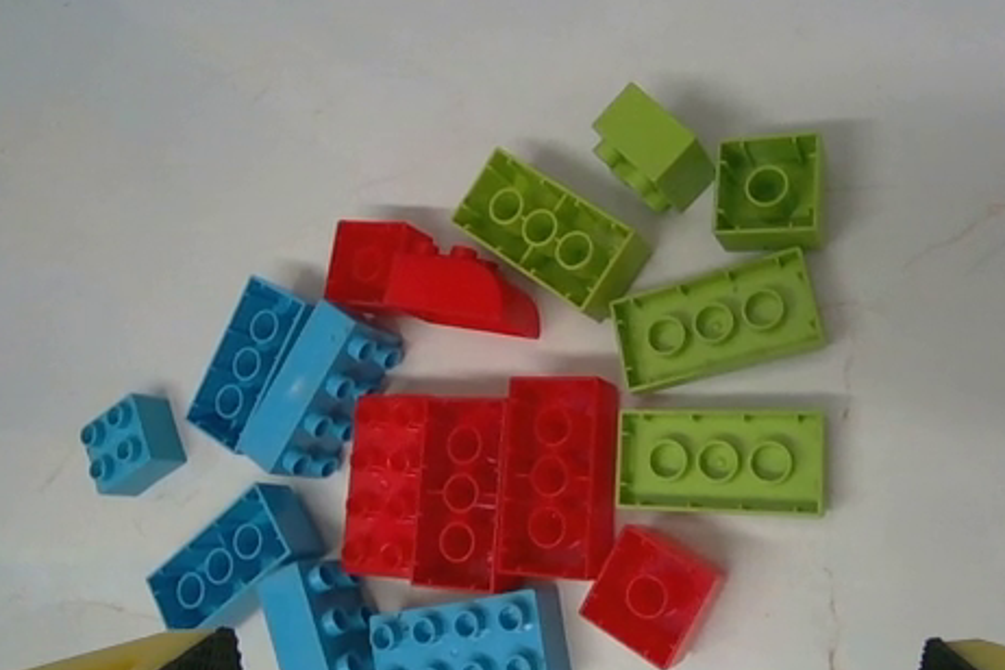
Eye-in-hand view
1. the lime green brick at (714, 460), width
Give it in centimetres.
3.1 centimetres
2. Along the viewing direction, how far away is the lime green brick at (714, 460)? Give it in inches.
10.5 inches
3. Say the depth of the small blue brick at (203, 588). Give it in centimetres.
32.0 centimetres
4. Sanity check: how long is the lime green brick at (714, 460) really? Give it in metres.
0.064 metres
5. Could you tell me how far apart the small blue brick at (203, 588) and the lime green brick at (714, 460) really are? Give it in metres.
0.198 metres
